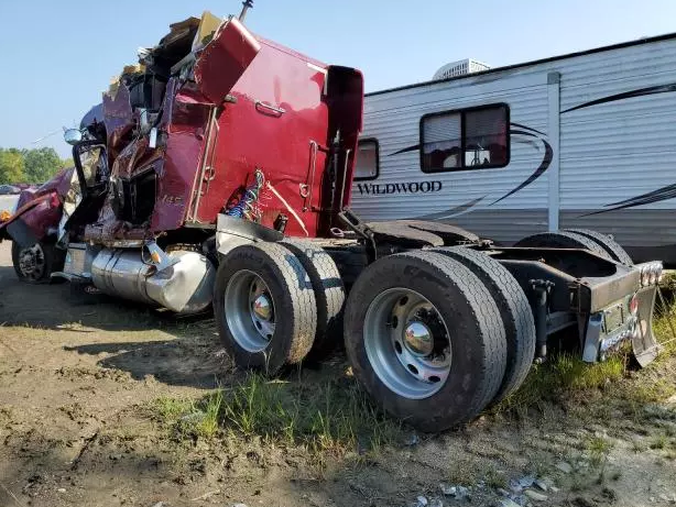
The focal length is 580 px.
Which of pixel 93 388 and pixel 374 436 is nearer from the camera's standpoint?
pixel 374 436

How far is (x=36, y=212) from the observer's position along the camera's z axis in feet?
28.7

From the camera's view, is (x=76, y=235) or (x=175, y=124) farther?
(x=76, y=235)

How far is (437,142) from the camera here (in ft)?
26.4

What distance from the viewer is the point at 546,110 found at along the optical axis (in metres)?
7.08

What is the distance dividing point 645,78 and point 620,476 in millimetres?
5008

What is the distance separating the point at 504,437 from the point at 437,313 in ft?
2.56

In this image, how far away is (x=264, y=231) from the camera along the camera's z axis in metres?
5.97

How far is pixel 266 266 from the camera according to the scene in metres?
4.38

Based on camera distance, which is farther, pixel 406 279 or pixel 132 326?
pixel 132 326

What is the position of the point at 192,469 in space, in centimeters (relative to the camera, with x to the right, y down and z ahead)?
(-74, 110, 298)

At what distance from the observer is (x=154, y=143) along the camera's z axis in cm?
614

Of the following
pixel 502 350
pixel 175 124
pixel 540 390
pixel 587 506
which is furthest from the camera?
pixel 175 124

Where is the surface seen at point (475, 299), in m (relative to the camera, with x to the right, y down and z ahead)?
(0.73, 0.25, 3.11)

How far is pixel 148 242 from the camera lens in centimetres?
636

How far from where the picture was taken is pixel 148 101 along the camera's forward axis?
22.5 ft

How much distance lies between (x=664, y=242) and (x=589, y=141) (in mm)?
1421

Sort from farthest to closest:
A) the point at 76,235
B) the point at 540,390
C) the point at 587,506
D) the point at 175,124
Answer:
the point at 76,235 → the point at 175,124 → the point at 540,390 → the point at 587,506

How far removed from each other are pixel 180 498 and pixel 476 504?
136cm

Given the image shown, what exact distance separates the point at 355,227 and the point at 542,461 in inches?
83.0

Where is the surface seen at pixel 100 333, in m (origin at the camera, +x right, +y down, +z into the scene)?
(-2.48, 0.84, 6.10)

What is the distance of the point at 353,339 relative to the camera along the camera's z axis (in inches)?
146

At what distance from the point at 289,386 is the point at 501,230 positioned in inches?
173
